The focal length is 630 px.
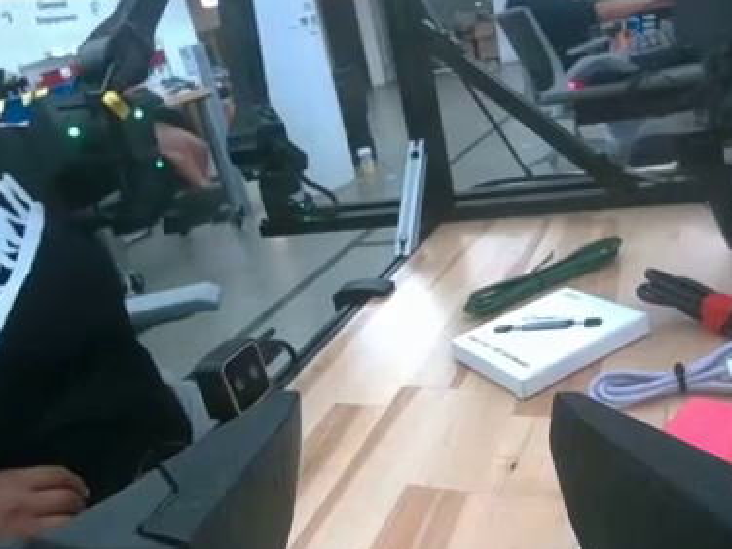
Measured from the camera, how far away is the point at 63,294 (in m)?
0.483

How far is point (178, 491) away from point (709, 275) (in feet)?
1.790

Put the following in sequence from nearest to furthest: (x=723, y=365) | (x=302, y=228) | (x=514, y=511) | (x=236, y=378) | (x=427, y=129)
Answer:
1. (x=514, y=511)
2. (x=723, y=365)
3. (x=236, y=378)
4. (x=427, y=129)
5. (x=302, y=228)

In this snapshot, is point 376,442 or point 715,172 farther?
point 715,172

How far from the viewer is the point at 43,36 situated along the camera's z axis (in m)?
3.690

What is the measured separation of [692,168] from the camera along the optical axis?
1.520 feet

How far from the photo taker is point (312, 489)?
0.374m

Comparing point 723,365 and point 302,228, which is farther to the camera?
point 302,228

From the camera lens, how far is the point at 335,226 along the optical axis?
0.845 m

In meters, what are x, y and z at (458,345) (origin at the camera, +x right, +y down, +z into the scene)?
(0.069, 0.053, 0.469)

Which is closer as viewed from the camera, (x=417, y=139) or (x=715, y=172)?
(x=715, y=172)

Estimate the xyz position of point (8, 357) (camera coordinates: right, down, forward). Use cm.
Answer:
(-25.1, 5.8, 43.9)

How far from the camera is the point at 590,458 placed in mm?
90

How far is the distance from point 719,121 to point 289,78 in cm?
308.4

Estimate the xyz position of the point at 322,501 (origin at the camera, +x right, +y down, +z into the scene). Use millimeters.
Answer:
(-26, 133, 363)

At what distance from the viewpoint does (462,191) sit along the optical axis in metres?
0.803

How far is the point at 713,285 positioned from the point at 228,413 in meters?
0.389

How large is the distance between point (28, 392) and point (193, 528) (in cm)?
45.8

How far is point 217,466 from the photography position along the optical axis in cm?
7.4

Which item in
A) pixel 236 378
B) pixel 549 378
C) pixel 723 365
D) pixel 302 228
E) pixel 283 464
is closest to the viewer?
pixel 283 464

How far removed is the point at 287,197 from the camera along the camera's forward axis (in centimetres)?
84.3

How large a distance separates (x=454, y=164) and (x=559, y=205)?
0.136m

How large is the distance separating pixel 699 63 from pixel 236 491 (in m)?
0.445
